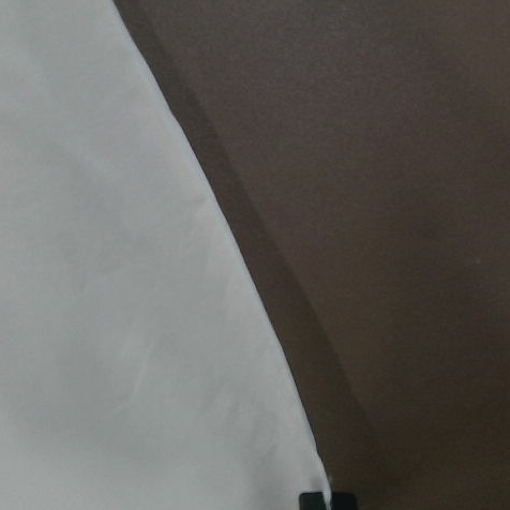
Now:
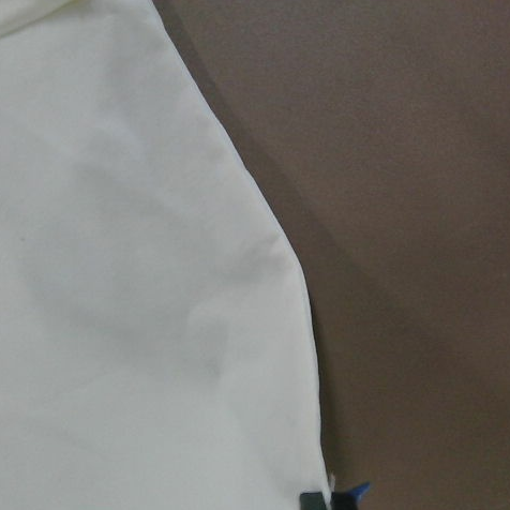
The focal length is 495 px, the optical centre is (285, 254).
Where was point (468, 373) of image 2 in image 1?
[436, 378]
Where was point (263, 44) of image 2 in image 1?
out of view
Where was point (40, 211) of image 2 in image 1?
out of view
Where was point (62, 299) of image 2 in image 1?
out of view
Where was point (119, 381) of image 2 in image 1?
[0, 380]
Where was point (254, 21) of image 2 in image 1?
out of view
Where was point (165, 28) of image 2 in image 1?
out of view
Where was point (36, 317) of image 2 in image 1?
out of view
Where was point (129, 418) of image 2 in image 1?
[9, 427]
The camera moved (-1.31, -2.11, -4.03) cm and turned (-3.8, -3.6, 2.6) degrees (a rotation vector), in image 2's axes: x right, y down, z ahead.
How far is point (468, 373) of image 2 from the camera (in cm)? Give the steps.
Match in image 1: (436, 378)
Lens distortion: small
Without the rotation = (436, 378) rotated by (3.8, 3.6, -2.6) degrees = (473, 338)
Shift in y = 338 - 373 = -35 px
Pixels from centre = 338 - 254 = 84 px
Depth = (focal length * move down - pixels from centre * move ahead) / shift = (495 * (-2.11) - 84 * (-4.03)) / (-35) = (-1044.45 - (-338.52)) / (-35) = -705.93 / (-35) = 20.2 cm
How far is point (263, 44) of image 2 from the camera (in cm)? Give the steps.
Match in image 1: out of view, so can't triangulate
Depth by eye ≈ 22.5 cm
